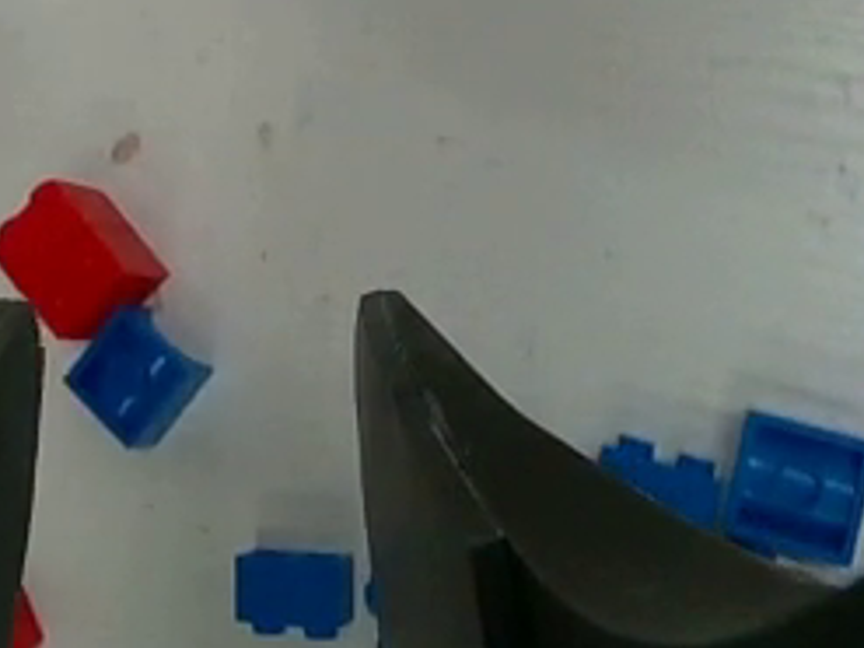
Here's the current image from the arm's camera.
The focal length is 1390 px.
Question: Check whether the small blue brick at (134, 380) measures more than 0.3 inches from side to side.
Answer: Yes

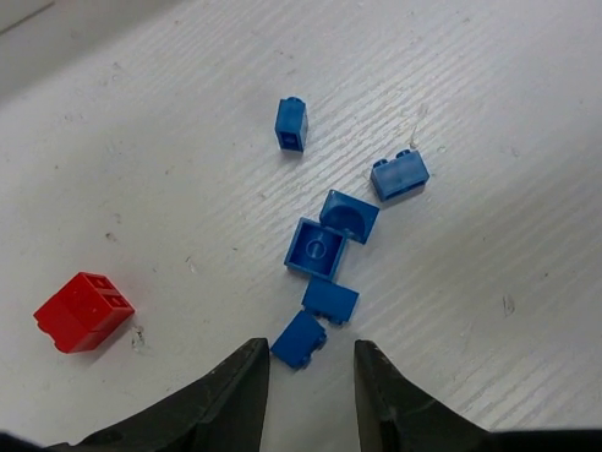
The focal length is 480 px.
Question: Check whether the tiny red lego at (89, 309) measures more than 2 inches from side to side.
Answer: No

